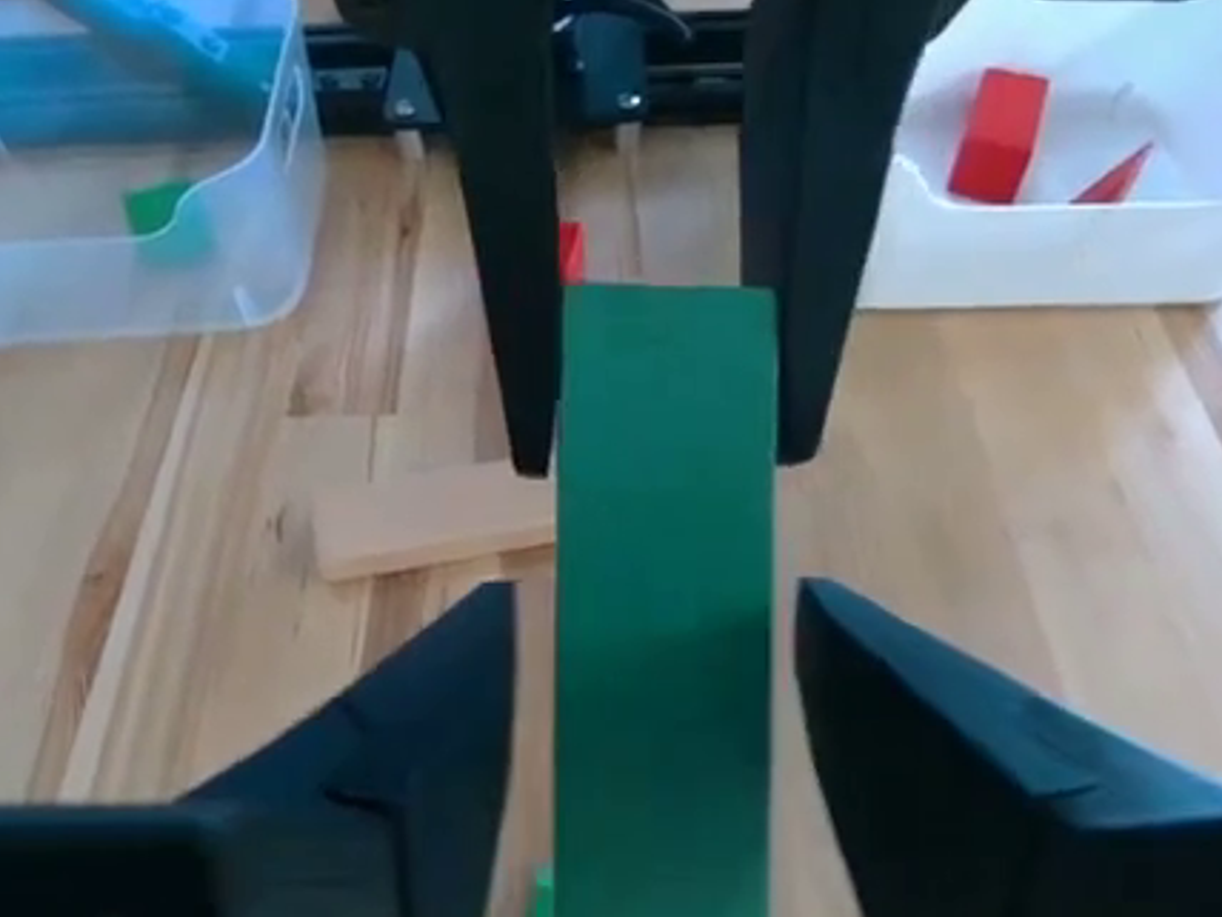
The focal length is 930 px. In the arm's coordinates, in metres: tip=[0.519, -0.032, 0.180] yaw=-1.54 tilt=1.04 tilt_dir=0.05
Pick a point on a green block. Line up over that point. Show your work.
Green block: at (663, 604)
Going straight down, the gripper lands at: (667, 617)
Gap right in the picture: about -0.001 m
Gap up in the picture: about -0.003 m
Picture right, in the arm's axes = (cos(yaw), sin(yaw)) = (cos(-1.54), sin(-1.54)) = (0.031, -1.000)
Picture up, in the arm's axes = (-sin(yaw), cos(yaw)) = (1.000, 0.031)
Move = gap right * picture right + gap up * picture up = -0.001 * (0.031, -1.000) + (-0.003) * (1.000, 0.031) = (-0.003, 0.001) m
New position = tip + move = (0.519, -0.032) + (-0.003, 0.001) = (0.516, -0.031) m
Distance to move = sqrt((-0.003)^2 + 0.001^2) = 0.003 m
Lined up already (within 0.02 m)? 0.003 < 0.02, so yes
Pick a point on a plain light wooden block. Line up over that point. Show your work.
Plain light wooden block: at (461, 512)
Going straight down, the gripper lands at: (667, 617)
Gap right in the picture: about -0.058 m
Gap up in the picture: about 0.136 m
Picture right, in the arm's axes = (cos(yaw), sin(yaw)) = (cos(-1.54), sin(-1.54)) = (0.031, -1.000)
Picture up, in the arm's axes = (-sin(yaw), cos(yaw)) = (1.000, 0.031)
Move = gap right * picture right + gap up * picture up = -0.058 * (0.031, -1.000) + 0.136 * (1.000, 0.031) = (0.134, 0.062) m
New position = tip + move = (0.519, -0.032) + (0.134, 0.062) = (0.653, 0.030) m
Distance to move = sqrt(0.134^2 + 0.062^2) = 0.148 m
Lined up already (within 0.02 m)? 0.148 >= 0.02, so no
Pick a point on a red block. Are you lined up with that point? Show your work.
Red block: at (995, 155)
Going straight down, the gripper lands at: (667, 617)
Gap right in the picture: about 0.170 m
Gap up in the picture: about 0.309 m
Picture right, in the arm's axes = (cos(yaw), sin(yaw)) = (cos(-1.54), sin(-1.54)) = (0.031, -1.000)
Picture up, in the arm's axes = (-sin(yaw), cos(yaw)) = (1.000, 0.031)
Move = gap right * picture right + gap up * picture up = 0.170 * (0.031, -1.000) + 0.309 * (1.000, 0.031) = (0.314, -0.160) m
New position = tip + move = (0.519, -0.032) + (0.314, -0.160) = (0.833, -0.192) m
Distance to move = sqrt(0.314^2 + (-0.160)^2) = 0.352 m
Lined up (within 0.02 m)? 0.352 >= 0.02, so no
